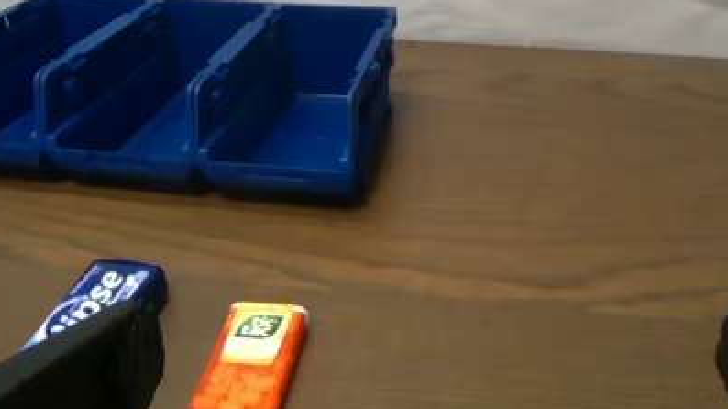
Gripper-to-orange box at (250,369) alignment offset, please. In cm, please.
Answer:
8.9 to the left and 14.7 down
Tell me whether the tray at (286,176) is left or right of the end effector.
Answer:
left
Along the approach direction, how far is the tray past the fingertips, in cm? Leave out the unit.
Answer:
23.6
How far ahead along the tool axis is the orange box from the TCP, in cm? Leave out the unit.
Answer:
10.6
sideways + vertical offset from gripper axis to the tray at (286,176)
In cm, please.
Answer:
10.3 to the left and 13.1 down
